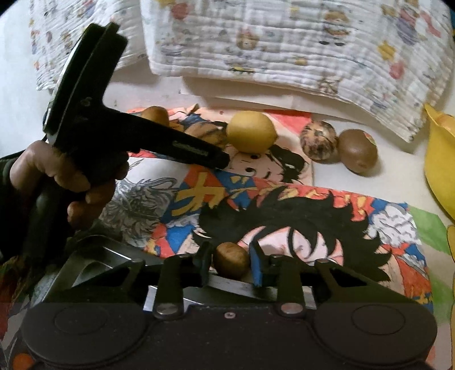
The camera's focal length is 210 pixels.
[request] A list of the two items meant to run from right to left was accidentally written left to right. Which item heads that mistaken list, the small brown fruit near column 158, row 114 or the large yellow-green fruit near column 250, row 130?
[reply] The small brown fruit.
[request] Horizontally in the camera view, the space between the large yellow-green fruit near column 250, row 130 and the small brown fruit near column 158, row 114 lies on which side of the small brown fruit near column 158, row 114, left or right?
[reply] Right.
